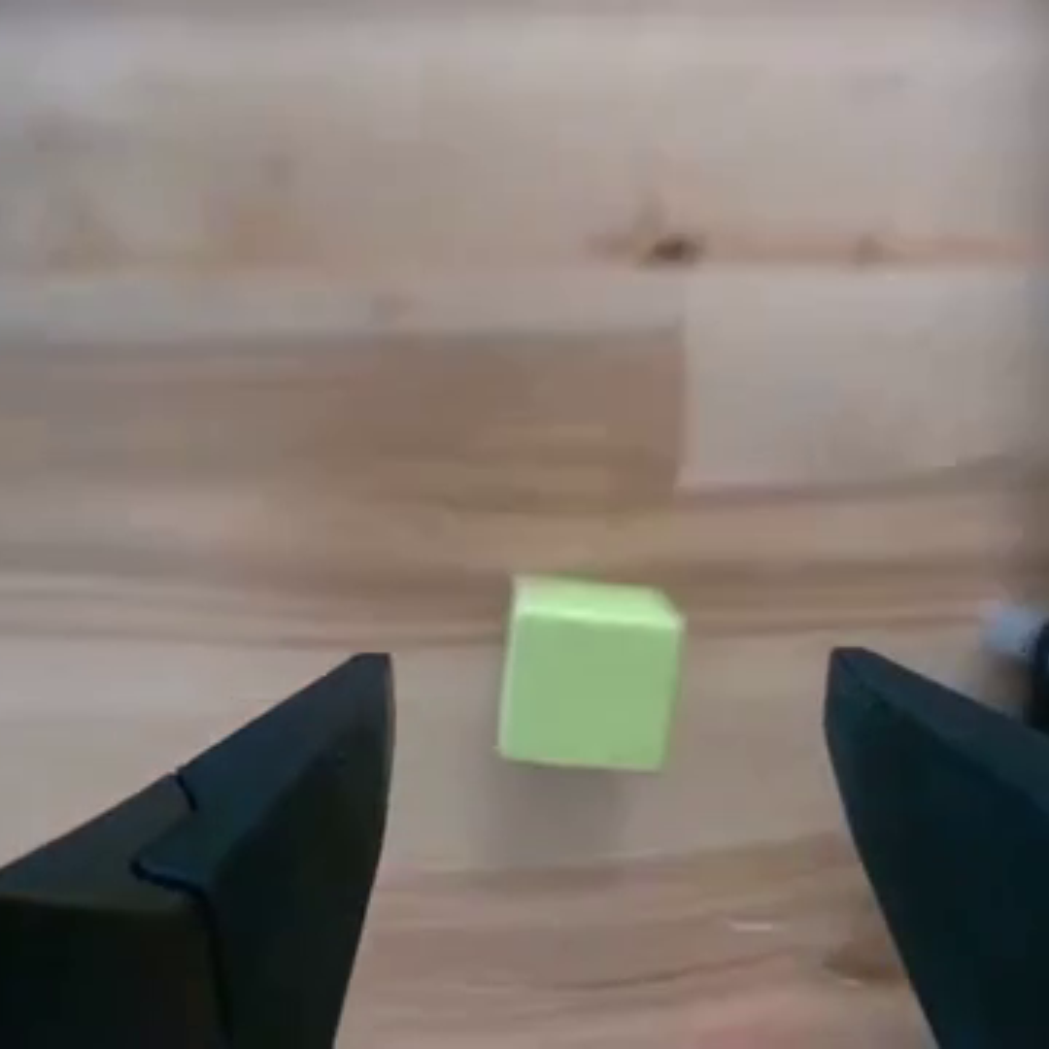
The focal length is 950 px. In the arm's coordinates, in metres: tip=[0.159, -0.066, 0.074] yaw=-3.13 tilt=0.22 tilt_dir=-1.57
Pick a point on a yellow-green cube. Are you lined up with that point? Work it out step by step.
Yellow-green cube: at (595, 677)
Spot straight below the gripper: (575, 552)
Error right in the image ~ 0.003 m
Error up in the image ~ -0.017 m
Image right, in the arm's axes = (cos(yaw), sin(yaw)) = (cos(-3.13), sin(-3.13)) = (-1.000, -0.012)
Image up, in the arm's axes = (-sin(yaw), cos(yaw)) = (0.012, -1.000)
Move = error right * image right + error up * image up = 0.003 * (-1.000, -0.012) + (-0.017) * (0.012, -1.000) = (-0.003, 0.017) m
New position = tip + move = (0.159, -0.066) + (-0.003, 0.017) = (0.156, -0.049) m
Length of the move = sqrt((-0.003)**2 + 0.017**2) = 0.017 m
Lined up (within 0.02 m)? 0.017 < 0.02, so yes
